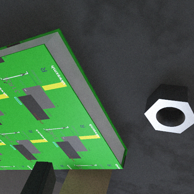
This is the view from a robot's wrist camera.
[request] Should the jaws be shifted right to match up with the book at (x=48, y=110)? (yes/no)
[reply] no
[request] Should the jaws be shifted right to match up with the nut at (x=169, y=117)? (yes/no)
[reply] yes
[request] Along the approach direction, how far must the gripper still advance to reach the nut at (x=169, y=117)? Tell me briefly.
[reply] Around 6.1 cm forward.
[request] How far must I push the gripper forward so the fingertips line up with the book at (x=48, y=110)? Tell me briefly.
[reply] 6.4 cm more.
